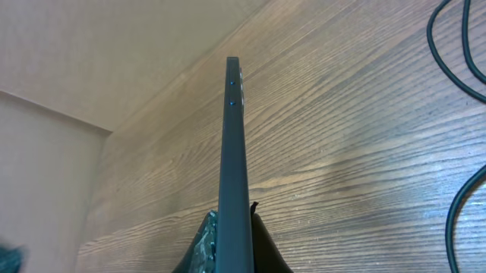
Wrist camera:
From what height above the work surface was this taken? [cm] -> The camera is at 28.4 cm.
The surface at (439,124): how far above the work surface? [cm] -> It's 0.0 cm up.
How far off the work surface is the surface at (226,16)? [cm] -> Its height is 3.3 cm.
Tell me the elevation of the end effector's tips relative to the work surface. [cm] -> The tips are 20.9 cm up.
